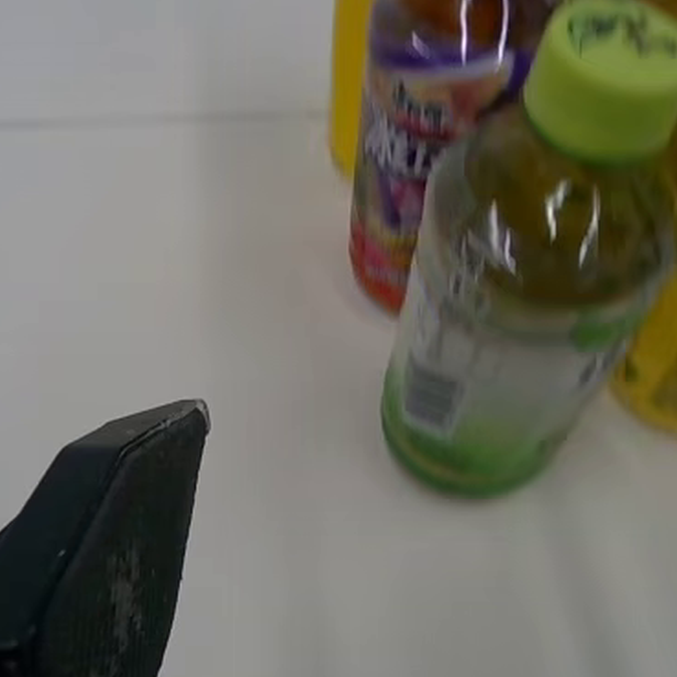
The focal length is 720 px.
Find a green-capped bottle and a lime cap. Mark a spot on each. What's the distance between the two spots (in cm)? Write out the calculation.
Green-capped bottle: pixel (547, 241), depth ~ 15.4 cm
Lime cap: pixel (613, 72), depth ~ 13.3 cm
Gap in the image plane ~ 2.9 cm
Depth gap = 15.4 - 13.3 = 2.1 cm
Straight-line distance = sqrt(gap in the image plane**2 + depth gap**2) = sqrt(2.9**2 + 2.1**2) = 3.6 cm
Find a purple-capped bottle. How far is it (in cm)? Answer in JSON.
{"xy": [457, 22], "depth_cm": 19.0}
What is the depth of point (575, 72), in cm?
13.4
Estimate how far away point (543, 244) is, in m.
0.155
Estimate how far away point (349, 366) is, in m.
0.263
